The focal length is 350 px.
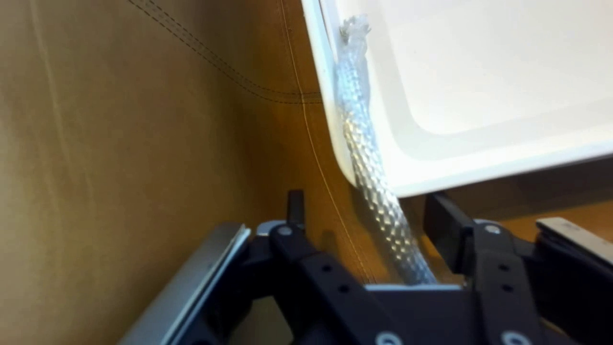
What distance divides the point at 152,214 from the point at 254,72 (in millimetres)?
205

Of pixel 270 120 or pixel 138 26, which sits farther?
pixel 270 120

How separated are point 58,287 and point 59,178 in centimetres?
3.3

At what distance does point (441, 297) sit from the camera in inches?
3.54

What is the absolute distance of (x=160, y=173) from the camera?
150mm

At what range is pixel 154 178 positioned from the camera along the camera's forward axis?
0.146m

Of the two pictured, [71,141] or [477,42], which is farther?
[477,42]

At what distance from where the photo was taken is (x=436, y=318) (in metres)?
0.083

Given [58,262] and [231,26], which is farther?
[231,26]

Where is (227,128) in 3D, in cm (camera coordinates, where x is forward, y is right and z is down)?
(22.9, -5.2, -3.0)

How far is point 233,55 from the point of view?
0.286 m

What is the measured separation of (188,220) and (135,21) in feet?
0.352

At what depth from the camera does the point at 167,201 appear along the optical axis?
14.8cm

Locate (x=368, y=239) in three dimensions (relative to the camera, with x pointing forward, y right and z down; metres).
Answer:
(0.298, 0.052, 0.056)

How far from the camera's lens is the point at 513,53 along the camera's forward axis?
25.6 centimetres

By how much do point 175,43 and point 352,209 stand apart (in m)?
0.189

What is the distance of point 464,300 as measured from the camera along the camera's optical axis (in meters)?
0.088
